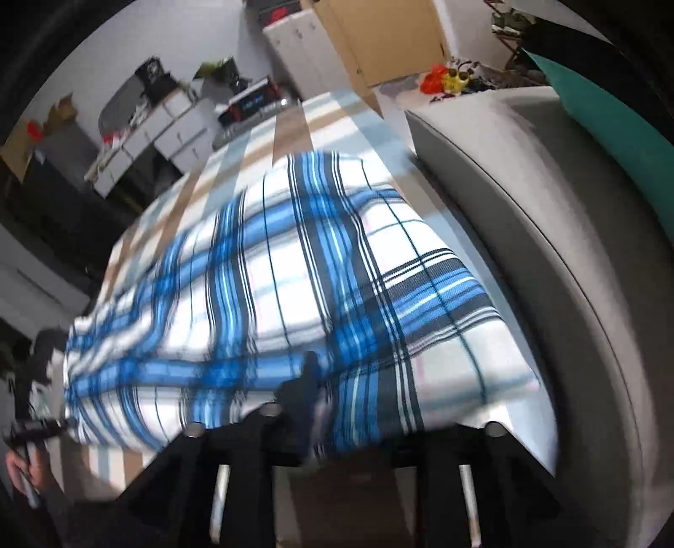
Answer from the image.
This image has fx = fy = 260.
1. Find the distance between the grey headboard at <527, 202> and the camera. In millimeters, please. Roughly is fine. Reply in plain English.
The camera sees the grey headboard at <527, 202> at a depth of 104 millimeters.
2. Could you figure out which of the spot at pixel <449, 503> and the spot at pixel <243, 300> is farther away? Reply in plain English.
For the spot at pixel <449, 503> versus the spot at pixel <243, 300>, the deeper object is the spot at pixel <243, 300>.
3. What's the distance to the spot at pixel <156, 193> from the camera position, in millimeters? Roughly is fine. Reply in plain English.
From the viewpoint of this photo, the spot at pixel <156, 193> is 1417 millimeters away.
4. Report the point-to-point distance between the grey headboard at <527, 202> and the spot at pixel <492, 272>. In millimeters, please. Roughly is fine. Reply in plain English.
The straight-line distance between the grey headboard at <527, 202> and the spot at pixel <492, 272> is 52 millimeters.
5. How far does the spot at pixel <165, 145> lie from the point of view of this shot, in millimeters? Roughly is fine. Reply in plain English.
The photo places the spot at pixel <165, 145> at a depth of 1100 millimeters.
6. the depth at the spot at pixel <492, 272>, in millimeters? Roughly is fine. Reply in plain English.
Measured from the camera, the spot at pixel <492, 272> is 144 millimeters away.
